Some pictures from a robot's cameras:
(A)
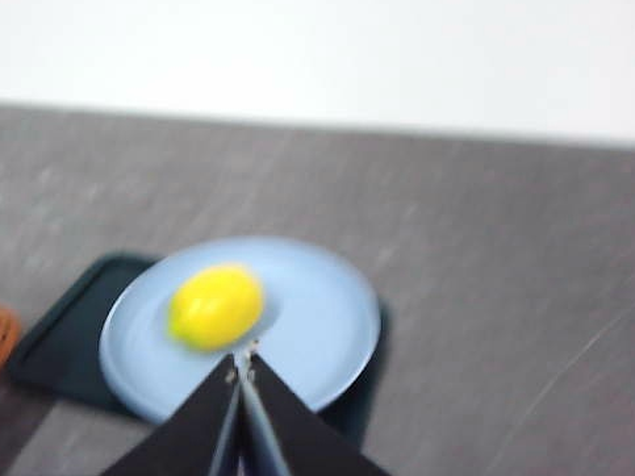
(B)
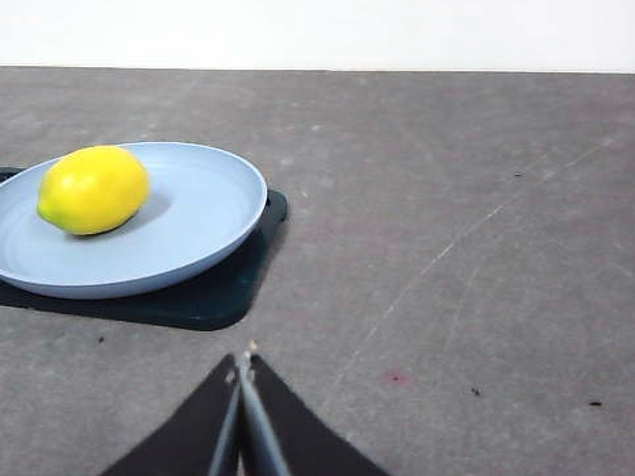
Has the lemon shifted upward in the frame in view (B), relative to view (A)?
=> yes
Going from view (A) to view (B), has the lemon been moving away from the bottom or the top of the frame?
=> the bottom
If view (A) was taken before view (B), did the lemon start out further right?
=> yes
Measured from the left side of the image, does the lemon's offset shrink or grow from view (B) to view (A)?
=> grow
